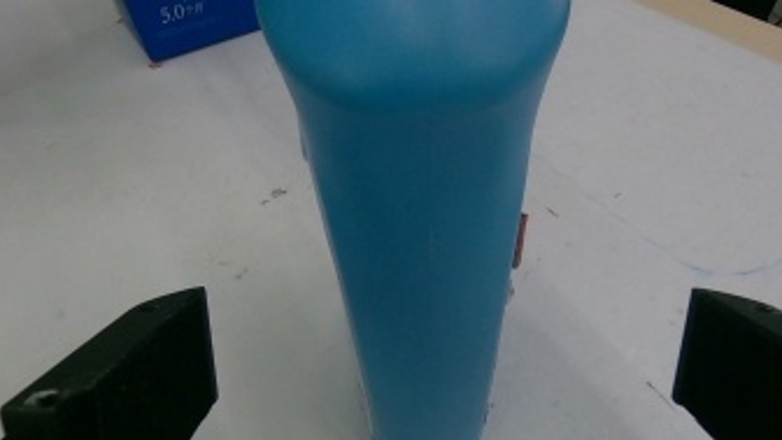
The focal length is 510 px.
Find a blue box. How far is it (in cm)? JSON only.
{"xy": [178, 26], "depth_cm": 37.0}
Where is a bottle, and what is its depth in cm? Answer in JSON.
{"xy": [417, 75], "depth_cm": 6.7}
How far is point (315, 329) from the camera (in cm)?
22.6
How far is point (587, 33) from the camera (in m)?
0.377
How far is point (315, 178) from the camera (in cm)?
9.2
